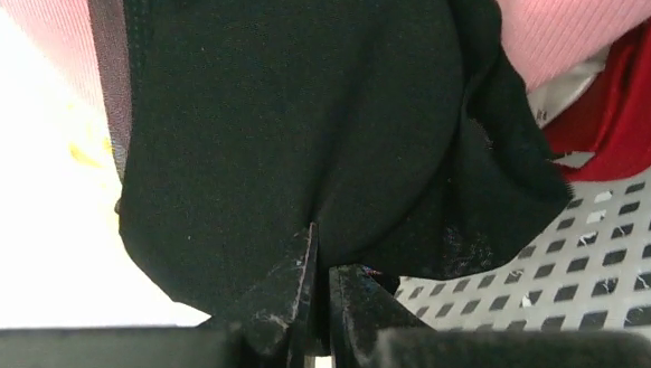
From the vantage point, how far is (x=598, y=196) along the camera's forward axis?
0.539 ft

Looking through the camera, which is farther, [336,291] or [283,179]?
[283,179]

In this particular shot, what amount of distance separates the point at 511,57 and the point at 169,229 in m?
0.108

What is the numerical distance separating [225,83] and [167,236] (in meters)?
0.050

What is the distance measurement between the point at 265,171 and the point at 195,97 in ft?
0.097

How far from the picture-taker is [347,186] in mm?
126

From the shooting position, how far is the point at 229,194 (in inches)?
5.43

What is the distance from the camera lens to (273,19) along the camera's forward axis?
4.98 inches

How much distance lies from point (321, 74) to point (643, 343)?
10.2 cm

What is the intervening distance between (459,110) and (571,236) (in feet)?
0.223

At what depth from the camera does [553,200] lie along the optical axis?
12.6 centimetres

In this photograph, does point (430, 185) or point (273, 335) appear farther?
point (430, 185)

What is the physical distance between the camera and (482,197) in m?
0.126

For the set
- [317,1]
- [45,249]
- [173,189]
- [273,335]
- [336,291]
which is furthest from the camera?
[45,249]

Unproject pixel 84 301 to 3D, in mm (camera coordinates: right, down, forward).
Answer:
(-228, 111, 458)

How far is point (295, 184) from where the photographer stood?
5.08 inches

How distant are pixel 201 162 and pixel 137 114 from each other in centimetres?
2.6

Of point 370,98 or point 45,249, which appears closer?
point 370,98

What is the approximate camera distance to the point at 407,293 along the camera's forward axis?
0.188m

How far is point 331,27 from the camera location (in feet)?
0.401

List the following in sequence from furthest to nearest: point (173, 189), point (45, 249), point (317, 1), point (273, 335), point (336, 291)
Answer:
1. point (45, 249)
2. point (173, 189)
3. point (317, 1)
4. point (336, 291)
5. point (273, 335)

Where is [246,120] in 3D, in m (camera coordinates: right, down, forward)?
(-0.021, -0.017, 0.133)

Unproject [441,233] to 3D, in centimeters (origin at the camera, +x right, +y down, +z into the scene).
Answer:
(3.2, 1.3, 13.1)
